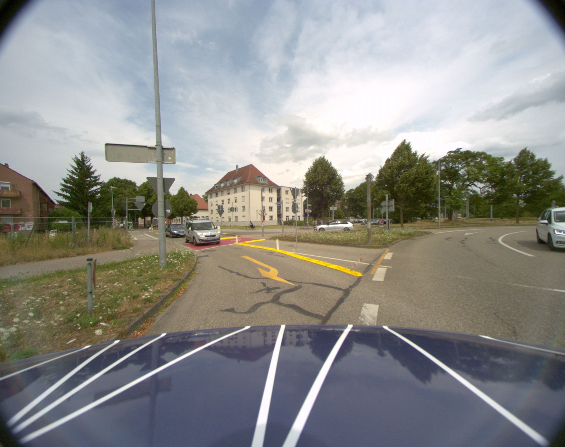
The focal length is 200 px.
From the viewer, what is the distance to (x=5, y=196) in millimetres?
31820

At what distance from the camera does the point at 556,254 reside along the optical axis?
7966 mm

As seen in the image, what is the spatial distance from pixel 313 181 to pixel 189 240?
21608mm

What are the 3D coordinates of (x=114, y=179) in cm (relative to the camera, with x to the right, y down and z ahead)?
(-5875, -1588, 6903)

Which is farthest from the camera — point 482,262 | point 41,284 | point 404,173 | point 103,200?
point 103,200

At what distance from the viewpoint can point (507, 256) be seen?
8.13 metres

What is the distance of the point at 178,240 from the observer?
19.9 meters

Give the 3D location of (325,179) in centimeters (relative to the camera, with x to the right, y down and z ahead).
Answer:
(644, -693, 3019)

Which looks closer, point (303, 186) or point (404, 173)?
point (404, 173)

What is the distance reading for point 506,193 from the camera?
2989cm

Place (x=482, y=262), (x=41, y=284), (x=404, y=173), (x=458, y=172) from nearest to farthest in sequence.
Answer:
(x=41, y=284) < (x=482, y=262) < (x=404, y=173) < (x=458, y=172)

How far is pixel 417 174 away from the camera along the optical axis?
24.8m

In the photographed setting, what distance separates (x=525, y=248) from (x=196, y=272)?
15142mm

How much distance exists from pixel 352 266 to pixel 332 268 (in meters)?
0.82

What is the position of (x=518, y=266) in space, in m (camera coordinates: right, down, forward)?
(7.63, 1.32, 6.46)

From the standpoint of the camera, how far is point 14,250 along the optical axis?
28.9 feet

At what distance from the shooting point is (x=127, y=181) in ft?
233

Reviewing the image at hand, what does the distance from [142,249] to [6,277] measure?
614 cm

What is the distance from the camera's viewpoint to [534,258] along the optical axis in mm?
7543

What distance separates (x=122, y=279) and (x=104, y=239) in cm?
813

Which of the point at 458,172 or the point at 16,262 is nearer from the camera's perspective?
the point at 16,262

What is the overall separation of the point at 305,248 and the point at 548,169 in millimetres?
41308

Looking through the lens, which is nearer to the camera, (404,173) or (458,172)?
(404,173)
